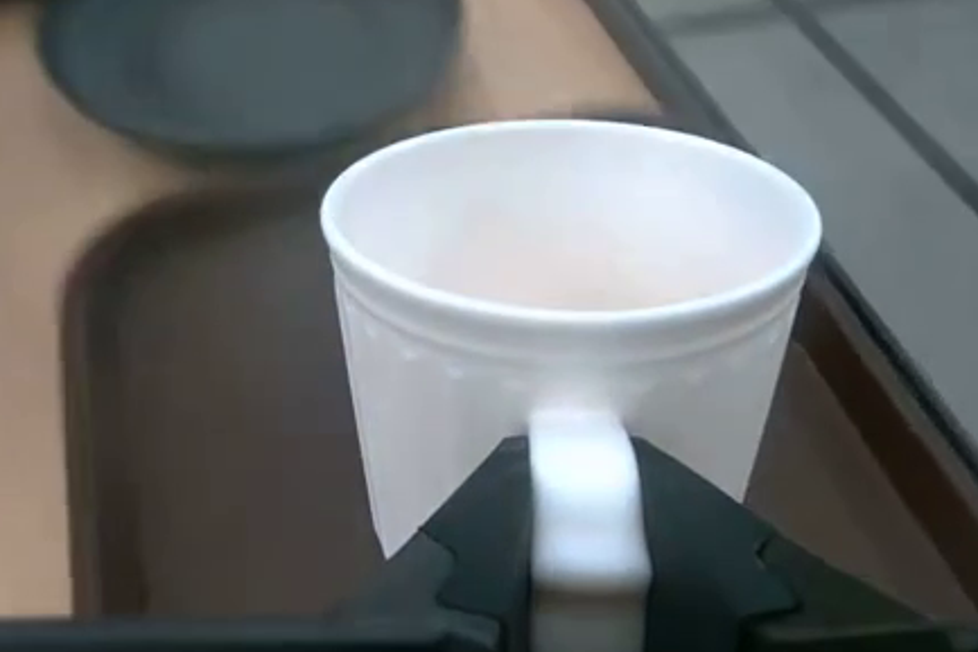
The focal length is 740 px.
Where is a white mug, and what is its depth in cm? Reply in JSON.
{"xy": [572, 256], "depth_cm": 17.3}
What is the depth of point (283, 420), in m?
0.331
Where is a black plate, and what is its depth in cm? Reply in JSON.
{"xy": [240, 62], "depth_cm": 46.8}
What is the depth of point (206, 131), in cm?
42.8
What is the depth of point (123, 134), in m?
0.404
